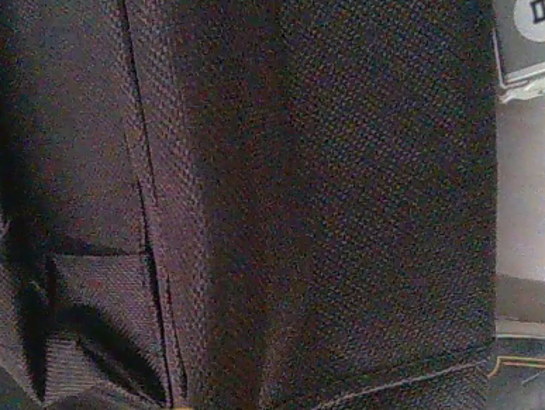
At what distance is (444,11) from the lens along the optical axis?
4.51 inches

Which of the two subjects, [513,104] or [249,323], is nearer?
[249,323]

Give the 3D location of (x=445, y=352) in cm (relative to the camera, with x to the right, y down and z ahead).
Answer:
(3.7, 3.2, 12.1)

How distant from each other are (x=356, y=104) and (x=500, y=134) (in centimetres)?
8.6

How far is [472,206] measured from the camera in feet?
0.398

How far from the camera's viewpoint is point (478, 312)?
123 millimetres

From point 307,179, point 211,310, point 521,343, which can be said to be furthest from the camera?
point 521,343

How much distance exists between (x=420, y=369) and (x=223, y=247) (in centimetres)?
5.7

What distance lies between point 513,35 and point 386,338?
0.077 meters

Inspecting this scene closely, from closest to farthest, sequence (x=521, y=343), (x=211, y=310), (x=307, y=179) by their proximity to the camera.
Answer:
1. (x=211, y=310)
2. (x=307, y=179)
3. (x=521, y=343)

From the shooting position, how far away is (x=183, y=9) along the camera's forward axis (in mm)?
85

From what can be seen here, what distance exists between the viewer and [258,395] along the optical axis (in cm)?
9.5

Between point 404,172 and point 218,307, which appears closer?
point 218,307

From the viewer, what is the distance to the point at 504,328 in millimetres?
173

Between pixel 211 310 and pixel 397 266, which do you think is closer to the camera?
pixel 211 310

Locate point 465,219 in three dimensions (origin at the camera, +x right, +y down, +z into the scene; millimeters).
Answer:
(40, 3, 121)

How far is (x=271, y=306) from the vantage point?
0.322ft

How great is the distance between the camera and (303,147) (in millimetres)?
107

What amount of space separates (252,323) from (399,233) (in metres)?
0.039

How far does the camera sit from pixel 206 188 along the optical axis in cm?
8.7

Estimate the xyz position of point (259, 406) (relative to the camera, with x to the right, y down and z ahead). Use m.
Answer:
(-0.002, 0.036, 0.096)

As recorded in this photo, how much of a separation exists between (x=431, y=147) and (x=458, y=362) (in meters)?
0.047
